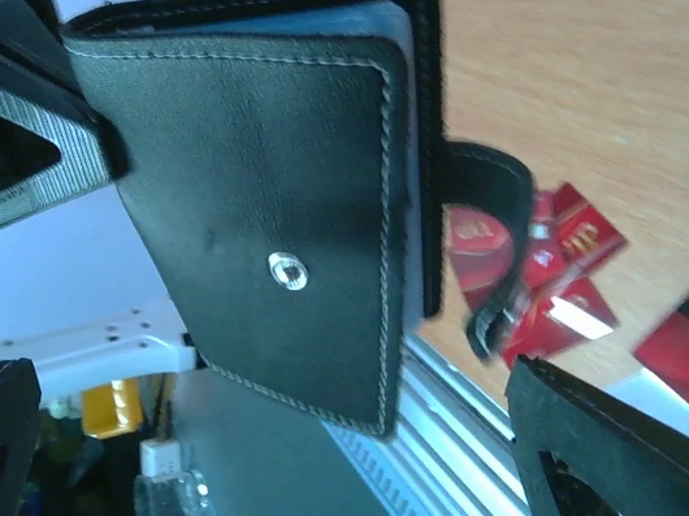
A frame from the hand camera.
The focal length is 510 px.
If you covered the half of the photo that doesn't show the red VIP credit card at (664, 351), which half would stay visible, right or left?

right

If an object at the centre and the red VIP credit card at (664, 351) were listed from left to right, would the red VIP credit card at (664, 351) be listed after or before the centre object?

after

